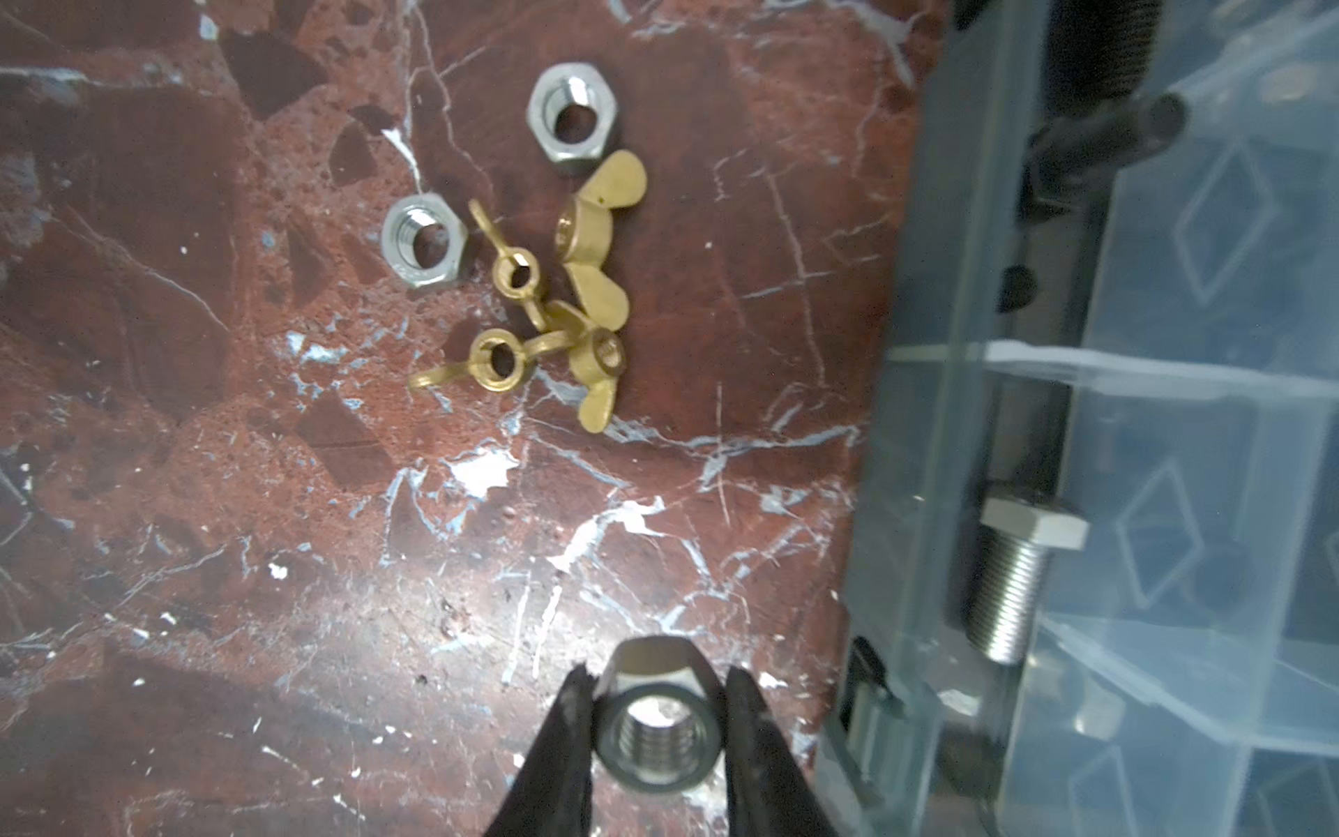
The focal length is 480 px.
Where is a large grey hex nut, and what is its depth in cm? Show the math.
Position in the image: (657, 692)
Edges: (595, 714), (724, 714)
Size in the image = 724 - 595 = 129 px
Physical size ≈ 2.2 cm
Depth = focal length × physical size / size in the image = 480 × 2.2 / 129 = 8.2 cm
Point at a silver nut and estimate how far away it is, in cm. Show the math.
Position in the image: (569, 85)
Edges: (536, 137), (612, 93)
Size in the image = √((612 - 536)² + (137 - 93)²) = 88 px
Physical size ≈ 2.4 cm
Depth = focal length × physical size / size in the image = 480 × 2.4 / 88 = 13.1 cm
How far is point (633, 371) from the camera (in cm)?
15.4
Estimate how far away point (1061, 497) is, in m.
0.15
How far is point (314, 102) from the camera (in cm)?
14.5
